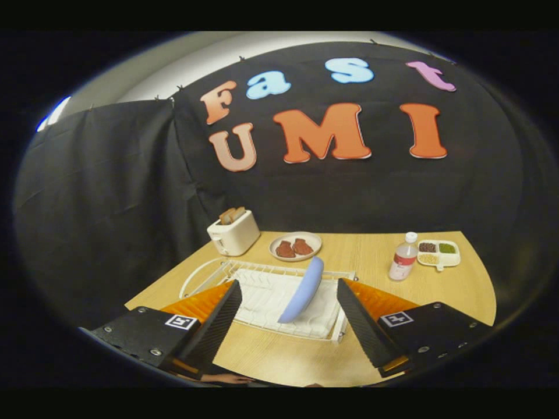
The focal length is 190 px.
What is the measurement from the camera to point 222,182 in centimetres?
100.0

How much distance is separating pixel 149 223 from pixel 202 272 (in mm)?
569

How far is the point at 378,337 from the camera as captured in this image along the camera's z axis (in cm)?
6.0

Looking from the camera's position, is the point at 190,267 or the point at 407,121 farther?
the point at 190,267

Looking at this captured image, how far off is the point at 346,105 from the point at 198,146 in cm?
80.7

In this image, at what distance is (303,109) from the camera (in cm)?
63.6

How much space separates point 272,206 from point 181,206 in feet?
1.898

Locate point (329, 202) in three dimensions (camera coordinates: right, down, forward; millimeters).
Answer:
(205, -36, 769)

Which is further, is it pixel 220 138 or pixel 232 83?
pixel 220 138

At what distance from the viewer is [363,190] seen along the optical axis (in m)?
0.680

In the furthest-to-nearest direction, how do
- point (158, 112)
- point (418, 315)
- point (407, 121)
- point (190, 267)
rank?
point (158, 112) → point (190, 267) → point (407, 121) → point (418, 315)

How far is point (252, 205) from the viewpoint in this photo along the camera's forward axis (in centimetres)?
96.9

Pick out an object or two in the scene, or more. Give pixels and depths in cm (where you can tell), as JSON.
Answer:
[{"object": "clear bottle", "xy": [403, 257]}, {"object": "white wire dish rack", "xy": [260, 294]}, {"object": "small divided tray", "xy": [439, 254], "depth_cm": 44.0}, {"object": "white toaster", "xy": [234, 233], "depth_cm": 68.6}, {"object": "pale blue plate", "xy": [303, 290]}]

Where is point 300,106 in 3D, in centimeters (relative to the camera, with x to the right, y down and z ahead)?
(7.9, -46.0, 63.4)

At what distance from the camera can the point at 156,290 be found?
0.559 m

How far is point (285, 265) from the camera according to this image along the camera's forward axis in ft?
2.038

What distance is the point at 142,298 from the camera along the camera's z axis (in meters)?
0.509

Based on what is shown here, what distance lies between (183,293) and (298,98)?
913 mm
